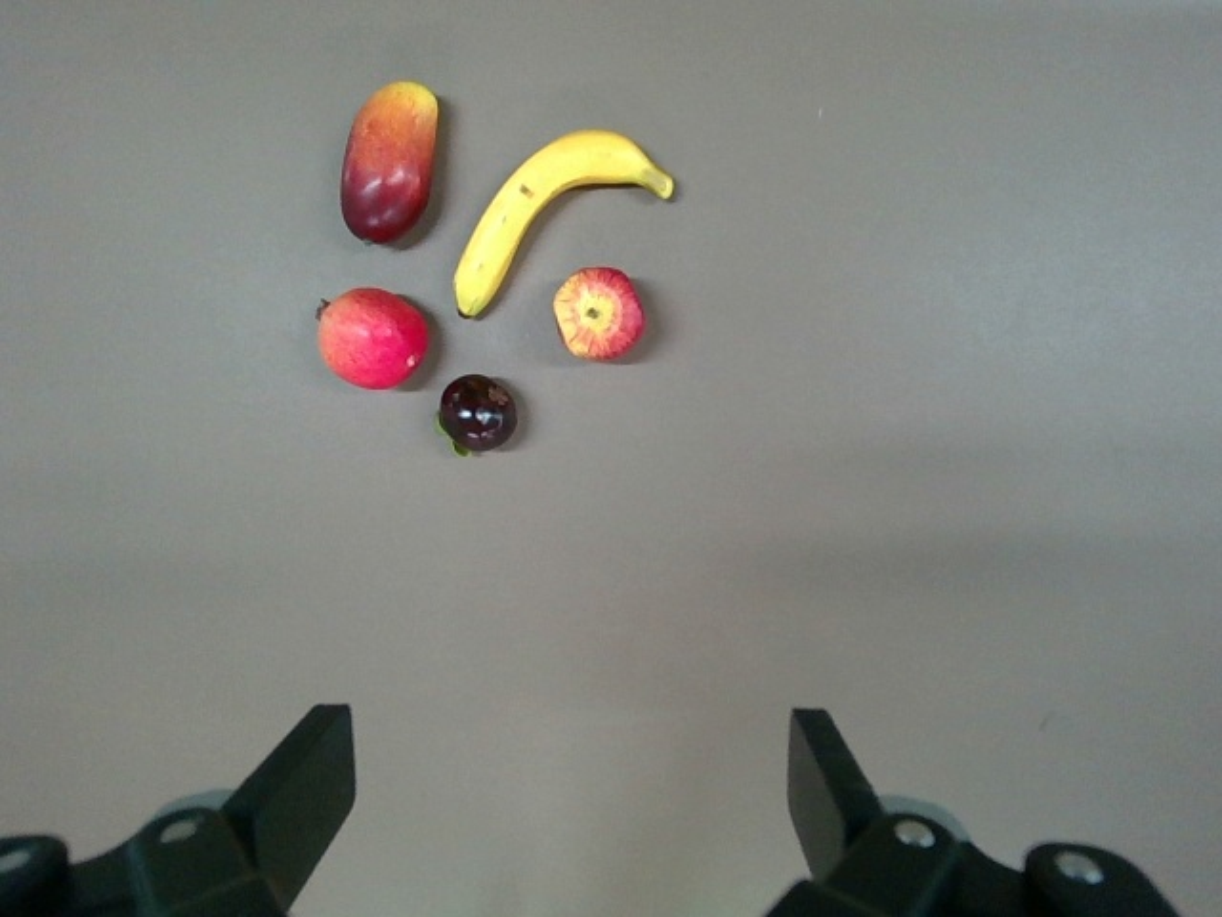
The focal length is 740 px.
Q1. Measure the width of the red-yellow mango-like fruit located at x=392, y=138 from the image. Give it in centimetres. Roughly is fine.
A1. The red-yellow mango-like fruit located at x=392, y=138 measures 6 cm across.

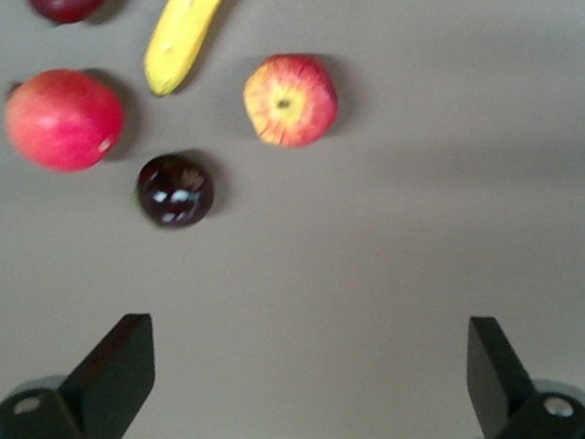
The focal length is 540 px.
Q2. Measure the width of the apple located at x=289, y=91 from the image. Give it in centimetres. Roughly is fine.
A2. The apple located at x=289, y=91 measures 6 cm across.

